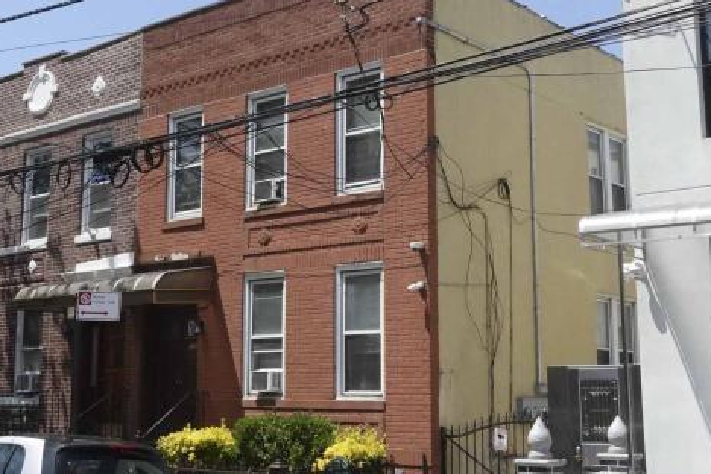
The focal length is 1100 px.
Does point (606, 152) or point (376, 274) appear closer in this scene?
point (376, 274)

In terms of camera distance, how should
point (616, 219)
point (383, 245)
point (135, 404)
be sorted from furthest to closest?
1. point (135, 404)
2. point (383, 245)
3. point (616, 219)

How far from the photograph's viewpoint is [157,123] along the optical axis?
63.4 feet

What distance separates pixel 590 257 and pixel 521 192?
2.52m

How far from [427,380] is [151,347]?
20.8ft

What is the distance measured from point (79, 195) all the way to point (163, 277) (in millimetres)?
4107

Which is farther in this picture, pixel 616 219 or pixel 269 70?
pixel 269 70

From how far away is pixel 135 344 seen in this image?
63.8 ft

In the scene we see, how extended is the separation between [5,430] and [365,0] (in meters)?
11.2

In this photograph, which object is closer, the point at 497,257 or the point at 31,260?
the point at 497,257

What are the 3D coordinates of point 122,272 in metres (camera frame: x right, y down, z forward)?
(-4.14, 0.63, 19.38)

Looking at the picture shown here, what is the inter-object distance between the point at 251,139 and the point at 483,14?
13.8 ft

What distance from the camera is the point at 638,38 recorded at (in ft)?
39.0

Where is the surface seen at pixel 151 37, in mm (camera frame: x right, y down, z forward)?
(-3709, -3626, 19700)

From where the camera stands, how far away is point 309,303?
16759 millimetres

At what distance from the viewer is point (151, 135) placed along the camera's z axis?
19354 millimetres

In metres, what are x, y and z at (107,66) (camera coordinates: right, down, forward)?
(-4.74, -3.26, 20.70)

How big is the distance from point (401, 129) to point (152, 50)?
6017 millimetres

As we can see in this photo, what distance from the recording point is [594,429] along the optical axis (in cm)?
1394

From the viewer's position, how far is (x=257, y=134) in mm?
17886

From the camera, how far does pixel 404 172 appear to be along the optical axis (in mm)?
15848

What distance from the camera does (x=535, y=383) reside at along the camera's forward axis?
17462 mm

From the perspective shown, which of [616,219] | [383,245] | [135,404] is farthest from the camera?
[135,404]
